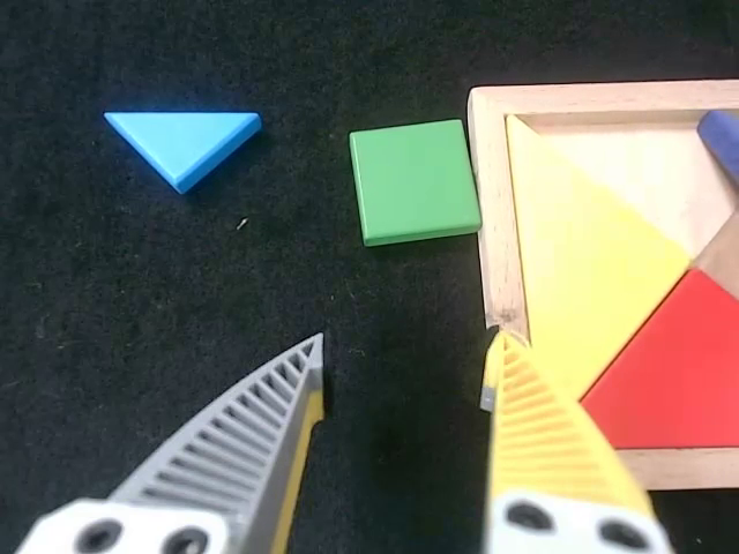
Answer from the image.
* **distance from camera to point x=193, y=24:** 18 cm
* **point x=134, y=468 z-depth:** 14 cm
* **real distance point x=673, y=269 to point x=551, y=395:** 8 cm
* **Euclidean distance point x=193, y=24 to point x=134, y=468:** 14 cm
